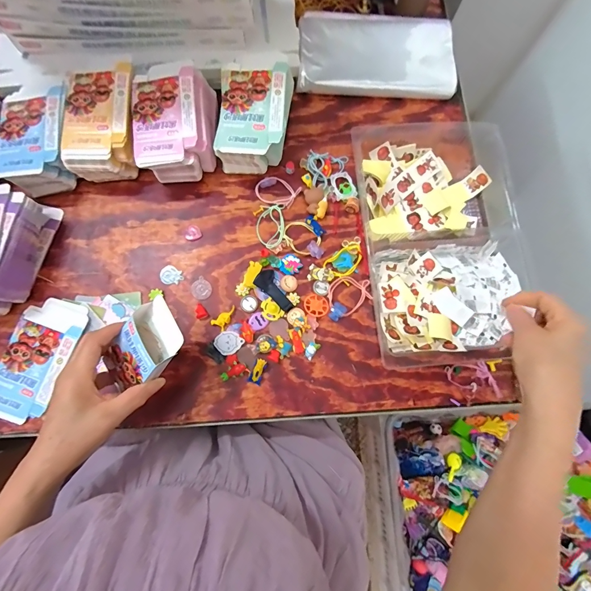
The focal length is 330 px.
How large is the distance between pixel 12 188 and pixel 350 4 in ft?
2.008

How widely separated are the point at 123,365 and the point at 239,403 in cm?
14.5

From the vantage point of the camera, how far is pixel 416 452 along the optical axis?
2.022 ft

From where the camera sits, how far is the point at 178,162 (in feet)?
1.415

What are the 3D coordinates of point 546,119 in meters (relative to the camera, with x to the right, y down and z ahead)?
(0.656, -0.461, 0.850)

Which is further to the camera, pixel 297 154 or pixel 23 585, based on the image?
pixel 297 154

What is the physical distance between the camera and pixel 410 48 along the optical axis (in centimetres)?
52.6

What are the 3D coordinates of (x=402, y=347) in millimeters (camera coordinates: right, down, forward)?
(133, 64, 402)

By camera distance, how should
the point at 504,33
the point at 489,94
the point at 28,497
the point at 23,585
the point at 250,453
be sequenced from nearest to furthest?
the point at 23,585, the point at 28,497, the point at 250,453, the point at 504,33, the point at 489,94

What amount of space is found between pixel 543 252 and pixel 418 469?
670mm

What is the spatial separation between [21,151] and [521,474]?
2.202 ft

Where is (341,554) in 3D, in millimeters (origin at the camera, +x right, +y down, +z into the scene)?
(52, 291, 364)

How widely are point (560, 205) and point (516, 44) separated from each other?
1.579 ft

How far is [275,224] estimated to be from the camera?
474 millimetres

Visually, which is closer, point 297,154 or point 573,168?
point 297,154

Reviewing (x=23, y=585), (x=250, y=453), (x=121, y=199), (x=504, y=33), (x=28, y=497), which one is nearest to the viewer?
(x=23, y=585)

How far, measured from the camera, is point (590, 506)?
571 millimetres

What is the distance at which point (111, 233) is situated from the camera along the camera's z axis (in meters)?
0.462

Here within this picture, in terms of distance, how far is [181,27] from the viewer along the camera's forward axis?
45.3 cm

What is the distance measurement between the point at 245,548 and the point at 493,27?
4.152 ft

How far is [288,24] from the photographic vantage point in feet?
1.695

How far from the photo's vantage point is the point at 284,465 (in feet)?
1.373

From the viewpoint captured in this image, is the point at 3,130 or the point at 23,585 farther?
the point at 3,130
